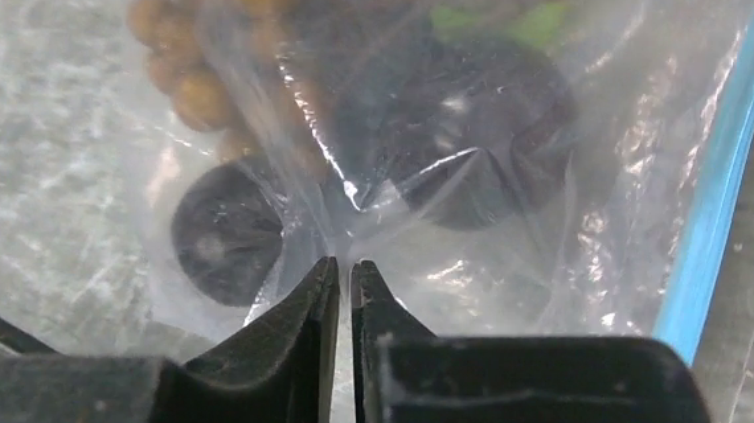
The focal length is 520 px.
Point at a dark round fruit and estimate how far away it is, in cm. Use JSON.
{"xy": [225, 226], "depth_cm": 25.5}
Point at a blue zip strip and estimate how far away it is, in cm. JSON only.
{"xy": [683, 315], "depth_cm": 19.2}
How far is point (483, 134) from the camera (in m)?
0.221
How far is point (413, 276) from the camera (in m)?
0.231
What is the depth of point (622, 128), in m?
0.206
